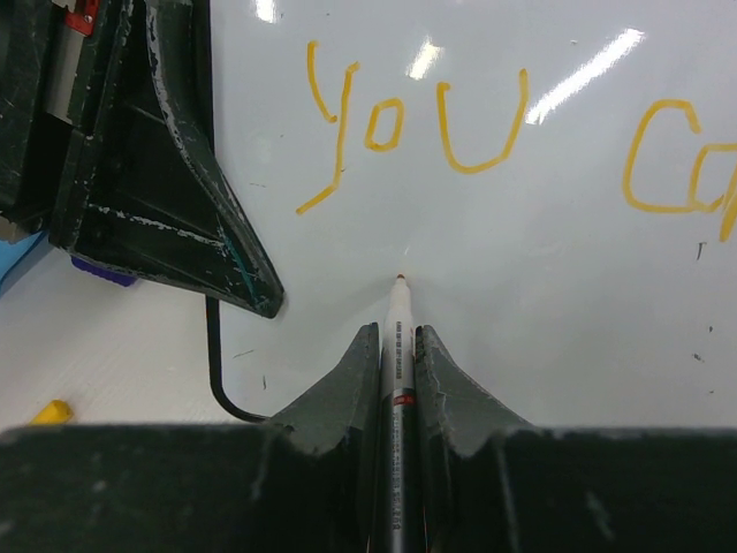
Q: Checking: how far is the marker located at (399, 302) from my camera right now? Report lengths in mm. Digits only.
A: 172
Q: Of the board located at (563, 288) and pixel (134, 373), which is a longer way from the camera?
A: pixel (134, 373)
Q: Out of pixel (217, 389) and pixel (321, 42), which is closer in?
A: pixel (321, 42)
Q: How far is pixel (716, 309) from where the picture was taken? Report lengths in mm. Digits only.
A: 193
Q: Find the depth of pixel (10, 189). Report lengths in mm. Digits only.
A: 170
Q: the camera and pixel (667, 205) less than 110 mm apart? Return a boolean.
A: false
